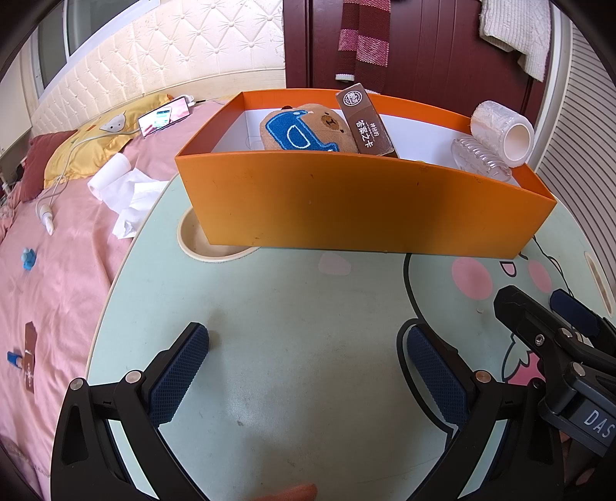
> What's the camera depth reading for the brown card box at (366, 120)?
0.118 meters
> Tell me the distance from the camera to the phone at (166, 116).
0.499 meters
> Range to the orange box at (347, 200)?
0.109 meters
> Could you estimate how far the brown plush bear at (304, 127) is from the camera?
0.109 meters
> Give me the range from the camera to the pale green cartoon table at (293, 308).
0.122 meters
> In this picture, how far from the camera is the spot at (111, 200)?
0.313 meters
